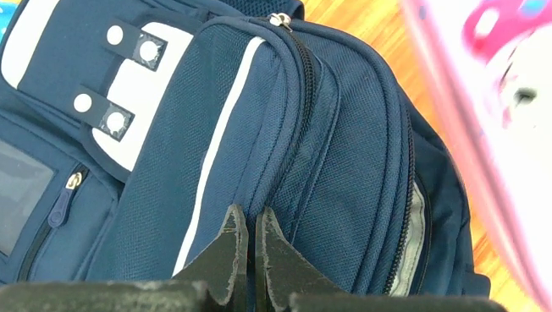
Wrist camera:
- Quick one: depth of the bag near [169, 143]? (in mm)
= 166
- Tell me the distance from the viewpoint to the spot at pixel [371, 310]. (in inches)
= 1.3
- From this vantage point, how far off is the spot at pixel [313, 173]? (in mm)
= 141
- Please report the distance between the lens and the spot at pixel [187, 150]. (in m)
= 0.160
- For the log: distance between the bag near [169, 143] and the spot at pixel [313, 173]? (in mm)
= 69
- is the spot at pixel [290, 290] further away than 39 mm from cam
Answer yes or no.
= Yes
